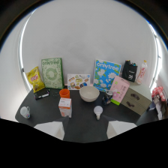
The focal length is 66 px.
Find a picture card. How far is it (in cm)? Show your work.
Location: (79, 81)
Opposite edges: (67, 81), (89, 81)
Span in the image = 89 - 67 = 22 px
Real span ≈ 20.1 cm
Distance = focal length · real span / span in the image = 66 · 20.1 / 22 = 60.3 cm
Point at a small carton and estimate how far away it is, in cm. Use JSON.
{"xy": [64, 106], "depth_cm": 30.7}
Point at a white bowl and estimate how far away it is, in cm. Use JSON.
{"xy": [89, 94], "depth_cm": 54.7}
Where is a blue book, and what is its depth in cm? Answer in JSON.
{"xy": [106, 74], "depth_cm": 50.8}
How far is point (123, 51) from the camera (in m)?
0.454
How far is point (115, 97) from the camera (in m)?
0.473
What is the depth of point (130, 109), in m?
0.415
